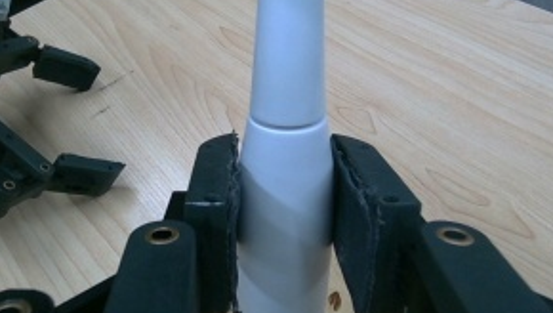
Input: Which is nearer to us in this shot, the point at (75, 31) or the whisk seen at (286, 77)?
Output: The whisk seen at (286, 77)
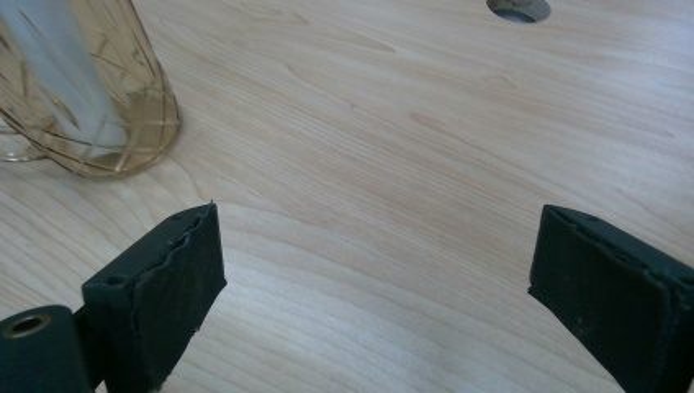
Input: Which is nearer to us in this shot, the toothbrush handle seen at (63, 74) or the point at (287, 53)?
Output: The toothbrush handle seen at (63, 74)
